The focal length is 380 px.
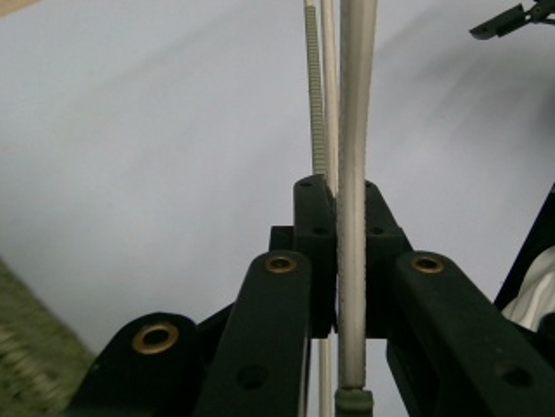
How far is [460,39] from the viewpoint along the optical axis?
0.42 m

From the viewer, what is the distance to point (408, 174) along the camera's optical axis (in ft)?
1.07

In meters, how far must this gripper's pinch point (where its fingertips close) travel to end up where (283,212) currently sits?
0.19

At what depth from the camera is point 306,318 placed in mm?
63

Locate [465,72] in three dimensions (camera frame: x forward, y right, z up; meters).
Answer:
(0.399, 0.208, 0.151)

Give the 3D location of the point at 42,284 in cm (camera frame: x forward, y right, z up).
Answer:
(26.2, -15.5, -5.0)

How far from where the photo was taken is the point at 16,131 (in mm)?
316

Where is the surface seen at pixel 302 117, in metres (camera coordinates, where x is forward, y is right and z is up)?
(0.346, 0.024, 0.084)

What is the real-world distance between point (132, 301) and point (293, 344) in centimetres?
23.1

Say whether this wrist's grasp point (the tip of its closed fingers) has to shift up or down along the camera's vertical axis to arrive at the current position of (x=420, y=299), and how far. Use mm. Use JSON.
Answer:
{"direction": "down", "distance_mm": 21}

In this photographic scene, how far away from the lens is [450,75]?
39.3cm

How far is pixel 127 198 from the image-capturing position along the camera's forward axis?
11.64 inches

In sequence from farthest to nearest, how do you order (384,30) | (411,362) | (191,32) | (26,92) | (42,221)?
(384,30) > (191,32) > (26,92) > (42,221) > (411,362)

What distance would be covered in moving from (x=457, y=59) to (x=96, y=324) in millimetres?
428

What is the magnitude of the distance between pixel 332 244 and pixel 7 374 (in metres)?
0.23

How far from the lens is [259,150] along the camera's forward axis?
1.066 ft

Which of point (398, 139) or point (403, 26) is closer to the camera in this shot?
point (398, 139)

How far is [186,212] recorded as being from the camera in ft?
0.96

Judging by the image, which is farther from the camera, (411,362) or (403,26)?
(403,26)

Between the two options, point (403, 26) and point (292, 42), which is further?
point (403, 26)

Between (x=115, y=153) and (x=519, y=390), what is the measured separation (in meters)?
0.32

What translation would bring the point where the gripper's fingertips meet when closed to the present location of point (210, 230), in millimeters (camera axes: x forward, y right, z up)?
(181, -63, -21)

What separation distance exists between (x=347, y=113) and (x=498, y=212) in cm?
31.0

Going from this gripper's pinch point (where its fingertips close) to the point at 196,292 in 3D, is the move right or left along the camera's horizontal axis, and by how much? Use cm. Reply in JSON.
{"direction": "left", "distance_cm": 6.9}

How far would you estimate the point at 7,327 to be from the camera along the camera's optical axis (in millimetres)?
236

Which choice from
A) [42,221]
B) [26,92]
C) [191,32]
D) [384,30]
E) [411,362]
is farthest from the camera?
[384,30]

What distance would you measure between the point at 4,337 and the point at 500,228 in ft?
1.20
